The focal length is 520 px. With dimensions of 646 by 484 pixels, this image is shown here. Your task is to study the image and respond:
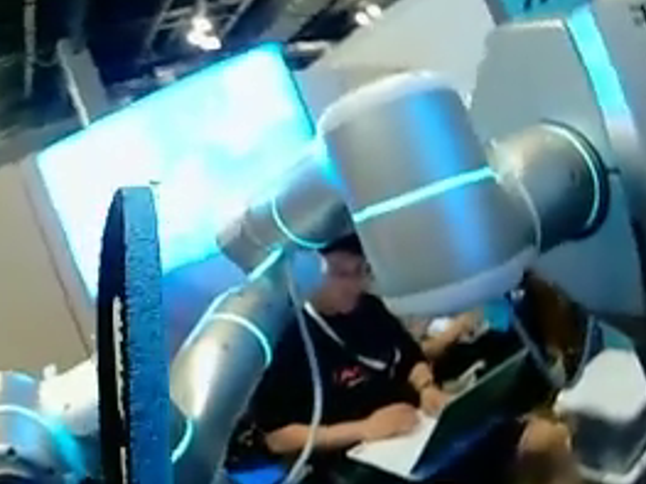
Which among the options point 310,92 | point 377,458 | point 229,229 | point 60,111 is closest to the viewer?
point 229,229

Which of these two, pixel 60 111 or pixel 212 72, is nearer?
pixel 212 72

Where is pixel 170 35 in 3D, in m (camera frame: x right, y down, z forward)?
(-2.324, -3.624, 8.196)

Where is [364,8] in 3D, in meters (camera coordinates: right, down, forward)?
(1.017, -4.268, 8.915)

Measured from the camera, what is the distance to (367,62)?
117.82 inches

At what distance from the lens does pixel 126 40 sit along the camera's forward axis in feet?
25.589

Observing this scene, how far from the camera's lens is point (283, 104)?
5.631 ft

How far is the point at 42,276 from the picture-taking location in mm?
1974

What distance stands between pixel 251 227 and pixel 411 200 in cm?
32.3

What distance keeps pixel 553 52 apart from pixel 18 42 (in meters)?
8.083

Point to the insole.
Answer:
[133, 369]

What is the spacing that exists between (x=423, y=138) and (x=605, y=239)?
0.307m

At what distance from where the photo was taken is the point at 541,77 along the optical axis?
1.715 ft

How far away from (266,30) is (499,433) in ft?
28.651

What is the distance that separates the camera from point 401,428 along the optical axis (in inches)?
51.16

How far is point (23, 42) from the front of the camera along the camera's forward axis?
657.6cm

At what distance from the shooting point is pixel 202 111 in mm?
1731

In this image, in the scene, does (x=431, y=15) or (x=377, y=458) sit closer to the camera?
(x=377, y=458)
